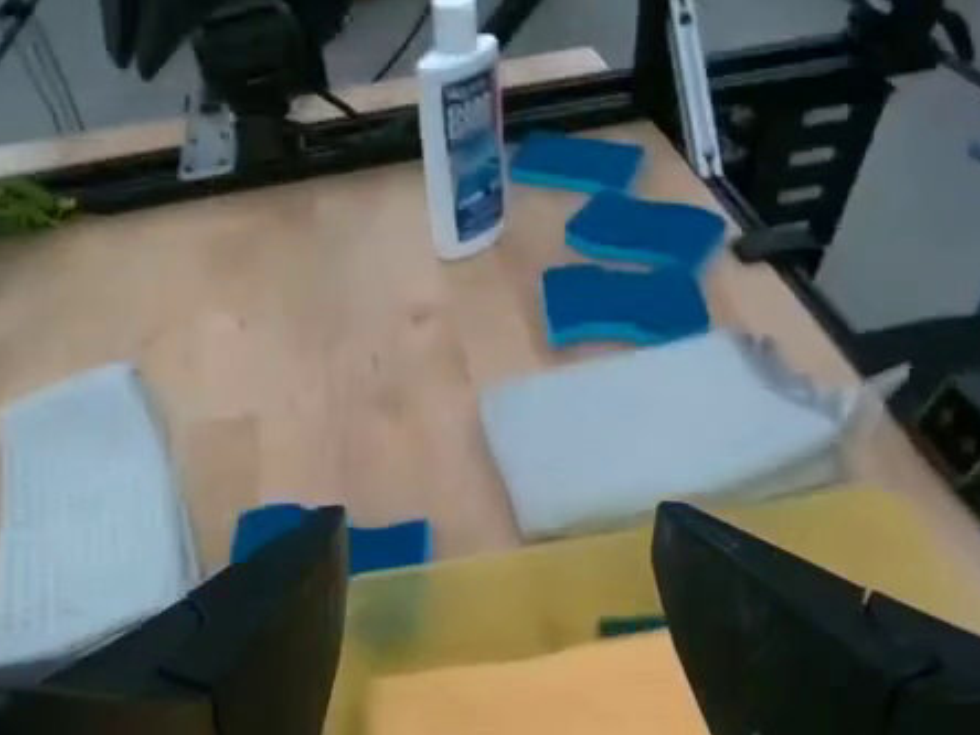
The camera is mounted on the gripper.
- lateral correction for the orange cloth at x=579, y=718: right
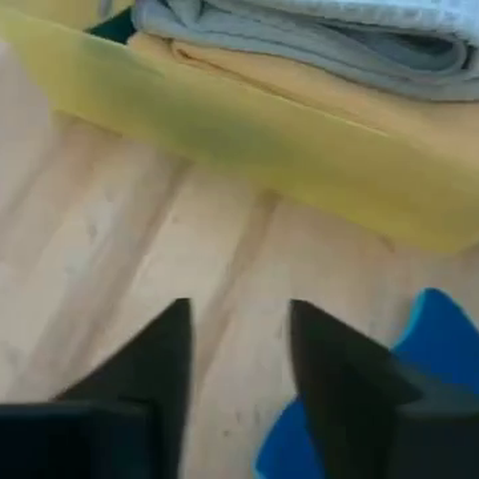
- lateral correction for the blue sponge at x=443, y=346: right
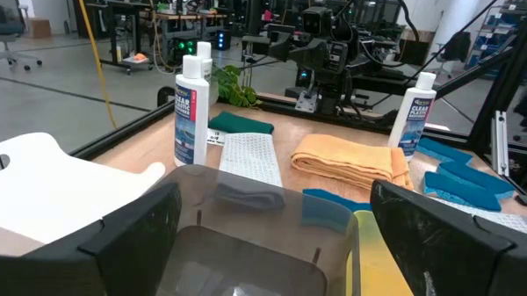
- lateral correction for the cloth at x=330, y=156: right
